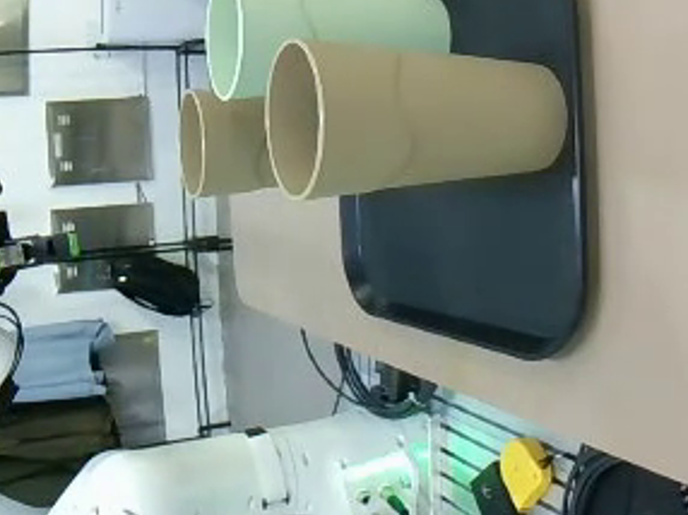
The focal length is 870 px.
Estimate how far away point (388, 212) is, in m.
0.719
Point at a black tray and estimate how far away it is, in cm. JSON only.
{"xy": [479, 261], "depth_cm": 59.7}
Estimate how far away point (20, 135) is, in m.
4.001
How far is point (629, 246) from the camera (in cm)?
45.9
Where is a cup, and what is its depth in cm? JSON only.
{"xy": [357, 116], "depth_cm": 42.3}
